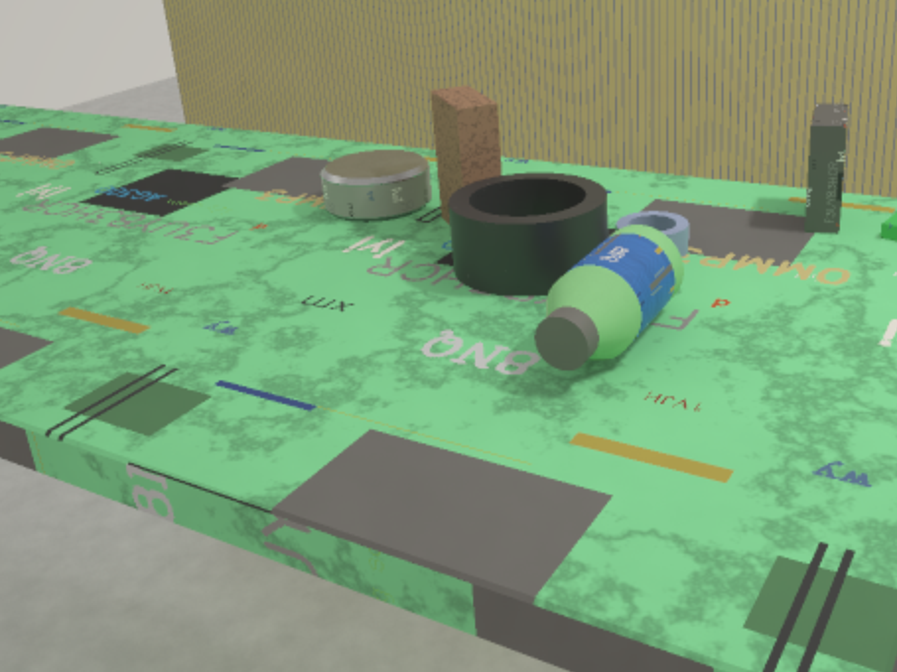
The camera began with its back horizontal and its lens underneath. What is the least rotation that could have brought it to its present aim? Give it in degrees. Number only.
64
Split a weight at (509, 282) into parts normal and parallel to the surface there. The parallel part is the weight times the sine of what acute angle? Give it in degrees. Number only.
90
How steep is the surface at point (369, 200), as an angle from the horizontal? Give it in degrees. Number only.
90
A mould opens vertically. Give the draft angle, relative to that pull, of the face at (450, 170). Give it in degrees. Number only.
0
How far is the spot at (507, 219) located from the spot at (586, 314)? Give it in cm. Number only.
12.5
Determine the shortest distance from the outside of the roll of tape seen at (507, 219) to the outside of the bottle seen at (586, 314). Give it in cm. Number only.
2.2
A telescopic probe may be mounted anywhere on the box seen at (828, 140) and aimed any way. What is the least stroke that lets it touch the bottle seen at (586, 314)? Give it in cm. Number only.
15.4
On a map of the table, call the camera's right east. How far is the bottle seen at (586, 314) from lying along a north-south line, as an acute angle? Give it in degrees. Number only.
34
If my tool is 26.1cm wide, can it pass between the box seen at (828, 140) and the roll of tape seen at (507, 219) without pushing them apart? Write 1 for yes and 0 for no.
0
